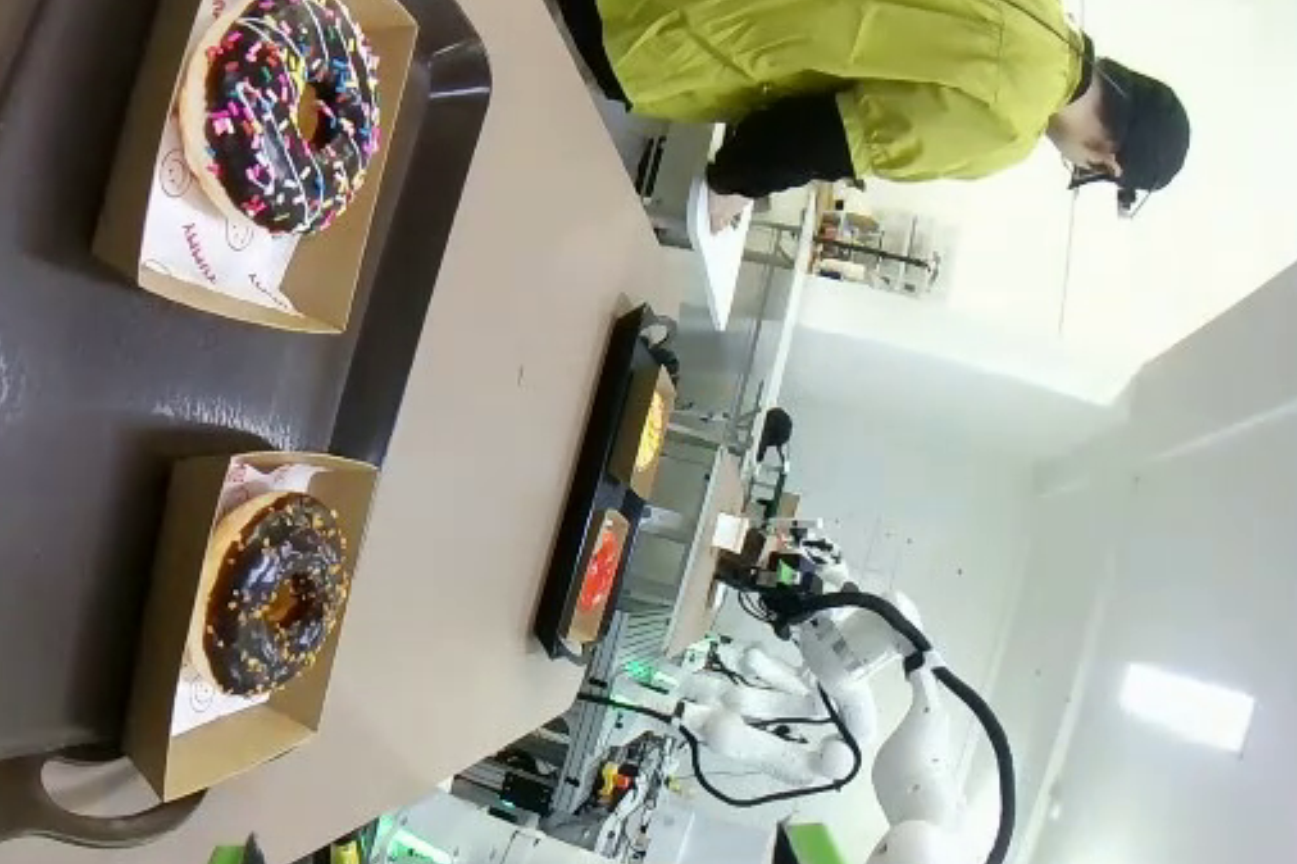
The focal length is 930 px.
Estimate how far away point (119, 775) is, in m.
0.36
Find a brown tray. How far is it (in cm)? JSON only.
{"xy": [62, 383], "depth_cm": 28.7}
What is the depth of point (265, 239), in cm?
34.9
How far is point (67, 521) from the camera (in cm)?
30.7
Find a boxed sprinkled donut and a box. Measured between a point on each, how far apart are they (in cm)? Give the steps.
Boxed sprinkled donut: pixel (262, 526), depth ≈ 37.2 cm
Box: pixel (152, 191), depth ≈ 25.4 cm
Difference in the image plane ≈ 10.0 cm
Depth difference = 37.2 − 25.4 = 11.8 cm
Total distance = √(difference in the image plane² + depth difference²) = √(10.0² + 11.8²) = 15.5 cm
